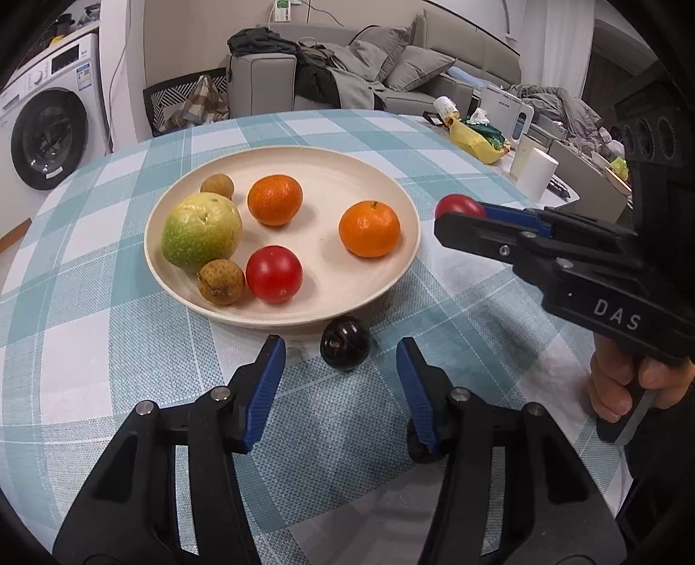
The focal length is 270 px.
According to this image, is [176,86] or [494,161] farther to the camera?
[176,86]

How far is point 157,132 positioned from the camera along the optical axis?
45.44 inches

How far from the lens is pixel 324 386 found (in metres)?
0.125

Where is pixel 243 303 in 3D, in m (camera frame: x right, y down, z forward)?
(-0.055, 0.017, 0.145)

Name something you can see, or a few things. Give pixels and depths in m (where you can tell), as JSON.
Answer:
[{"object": "woven teal-checked cloth", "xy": [87, 347]}, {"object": "round cream plate", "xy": [391, 191], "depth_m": 0.211}, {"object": "glossy dark plum", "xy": [345, 343], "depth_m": 0.119}]

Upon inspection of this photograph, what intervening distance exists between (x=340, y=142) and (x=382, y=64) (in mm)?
1226

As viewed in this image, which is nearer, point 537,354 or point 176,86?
point 537,354

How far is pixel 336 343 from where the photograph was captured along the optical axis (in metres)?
0.120

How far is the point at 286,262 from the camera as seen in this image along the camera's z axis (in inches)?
5.33

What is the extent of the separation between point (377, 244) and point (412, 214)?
44 millimetres

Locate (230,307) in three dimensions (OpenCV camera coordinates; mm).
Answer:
(-61, 19, 141)

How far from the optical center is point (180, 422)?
0.064 meters

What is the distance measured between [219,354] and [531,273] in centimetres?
15.2

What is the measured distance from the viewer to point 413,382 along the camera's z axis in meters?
0.091

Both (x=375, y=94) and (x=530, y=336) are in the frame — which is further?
(x=375, y=94)

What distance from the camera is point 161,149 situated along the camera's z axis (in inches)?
11.33

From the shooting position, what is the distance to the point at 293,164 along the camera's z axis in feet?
0.795

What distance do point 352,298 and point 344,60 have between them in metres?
1.350
